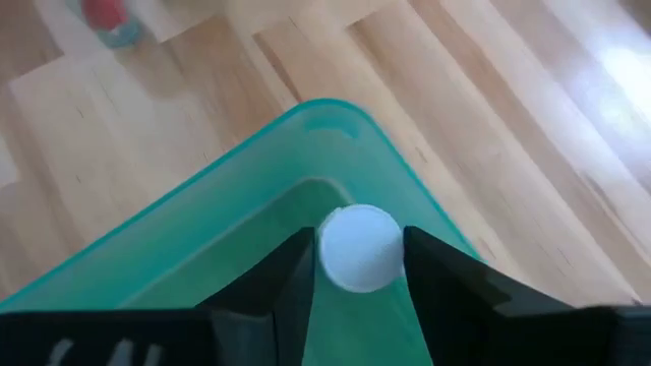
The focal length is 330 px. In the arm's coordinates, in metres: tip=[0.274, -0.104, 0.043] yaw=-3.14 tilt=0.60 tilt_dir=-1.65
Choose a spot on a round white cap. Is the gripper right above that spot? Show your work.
Round white cap: at (360, 249)
Going straight down, the gripper lands at: (364, 240)
Error right in the picture ≈ -0.003 m
Error up in the picture ≈ -0.004 m
Picture right, in the arm's axes = (cos(yaw), sin(yaw)) = (cos(-3.14), sin(-3.14)) = (-1.000, -0.002)
Picture up, in the arm's axes = (-sin(yaw), cos(yaw)) = (0.002, -1.000)
Move = error right * picture right + error up * picture up = -0.003 * (-1.000, -0.002) + (-0.004) * (0.002, -1.000) = (0.003, 0.004) m
Goal = tip + move = (0.274, -0.104) + (0.003, 0.004) = (0.277, -0.100) m
Length of the move = sqrt(0.003^2 + 0.004^2) = 0.005 m
Lined up (within 0.02 m)? 0.005 < 0.02, so yes
